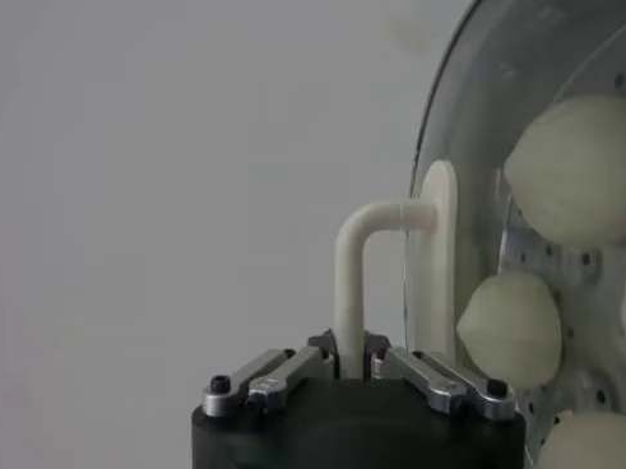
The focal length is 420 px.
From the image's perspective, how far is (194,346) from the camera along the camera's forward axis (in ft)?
1.712

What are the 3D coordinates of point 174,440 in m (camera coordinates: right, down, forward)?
(-0.166, 0.247, 0.507)

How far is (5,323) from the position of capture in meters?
0.509

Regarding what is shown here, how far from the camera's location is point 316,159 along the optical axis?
1.807 feet

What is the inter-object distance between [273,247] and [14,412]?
355mm

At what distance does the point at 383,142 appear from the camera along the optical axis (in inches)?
21.91

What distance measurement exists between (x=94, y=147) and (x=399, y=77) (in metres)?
0.405

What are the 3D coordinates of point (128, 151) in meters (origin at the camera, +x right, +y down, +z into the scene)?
(-0.232, -0.105, 0.537)

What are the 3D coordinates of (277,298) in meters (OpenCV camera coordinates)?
(-0.045, 0.081, 0.535)

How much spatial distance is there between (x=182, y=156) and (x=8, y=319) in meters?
0.283

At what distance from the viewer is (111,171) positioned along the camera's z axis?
0.535 m

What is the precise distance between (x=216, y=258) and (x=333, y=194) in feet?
0.560

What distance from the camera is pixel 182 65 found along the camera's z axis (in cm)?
54.7

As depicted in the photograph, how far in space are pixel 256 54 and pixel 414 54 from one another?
213 mm

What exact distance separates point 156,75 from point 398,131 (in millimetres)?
322

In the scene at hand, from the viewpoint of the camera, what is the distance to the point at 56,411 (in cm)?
50.2

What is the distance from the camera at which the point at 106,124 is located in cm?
53.7

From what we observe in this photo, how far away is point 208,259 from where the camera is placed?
53.4 centimetres
